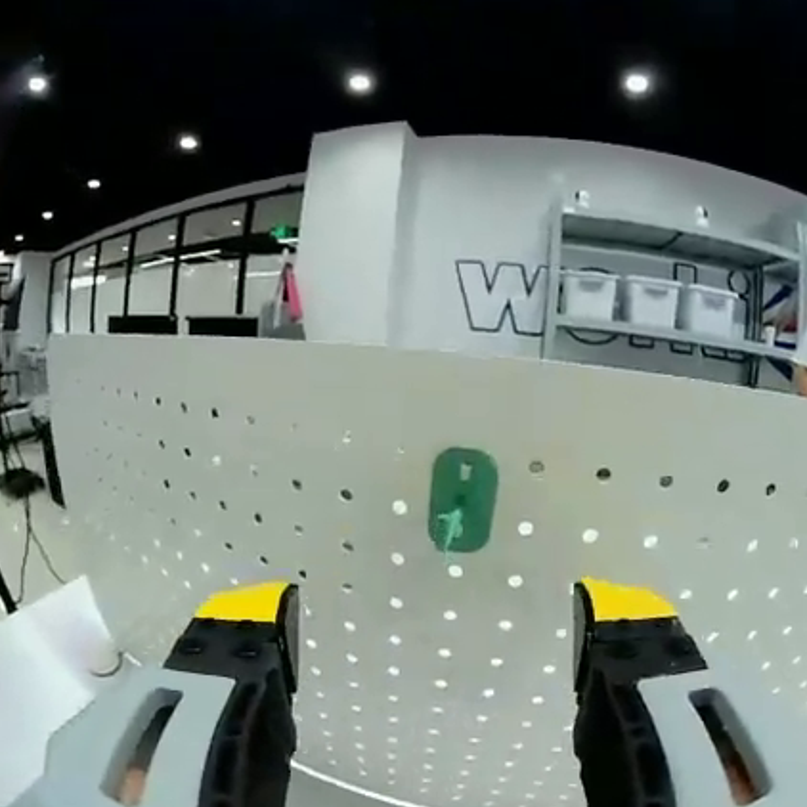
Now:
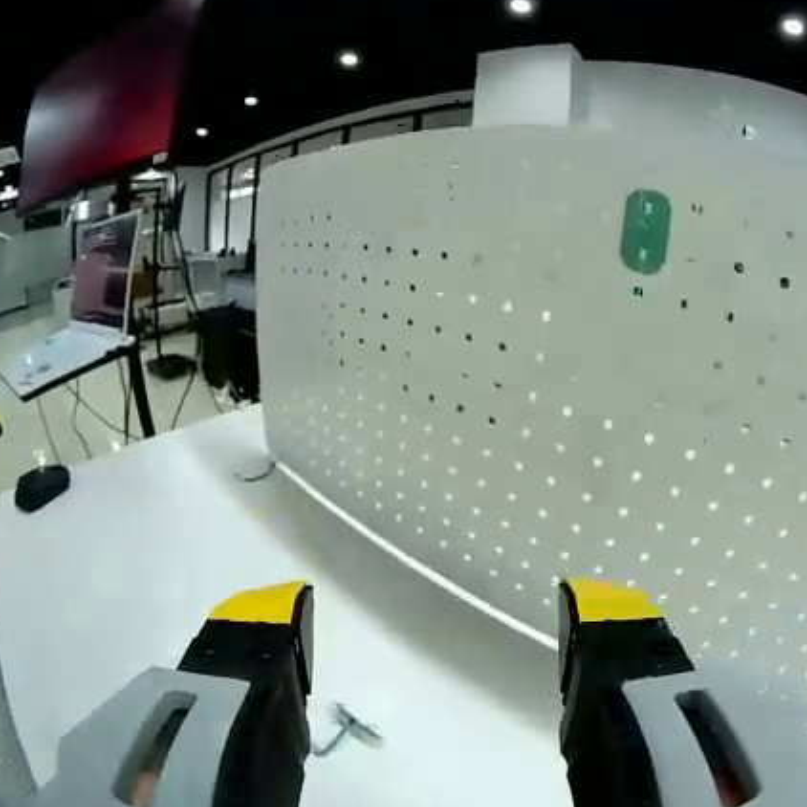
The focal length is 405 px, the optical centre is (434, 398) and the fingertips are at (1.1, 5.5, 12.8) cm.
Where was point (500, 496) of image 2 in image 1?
[379, 697]
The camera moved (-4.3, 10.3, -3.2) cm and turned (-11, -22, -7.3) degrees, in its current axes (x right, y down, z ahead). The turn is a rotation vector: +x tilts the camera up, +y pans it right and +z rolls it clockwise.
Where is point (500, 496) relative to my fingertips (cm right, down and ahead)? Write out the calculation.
In image 1: (379, 697)
Lens distortion: too large to triangulate
Depth by eye ≈ 28.1 cm
Right of the camera ≈ 4.7 cm
Down from the camera ≈ 7.0 cm
From the fingertips = (right, down, depth) - fingertips = (4.7, 7.0, 28.1) - (1.1, 5.5, 12.8) = (3.6, 1.5, 15.3) cm
If I closed now, would that point be between the fingertips? no
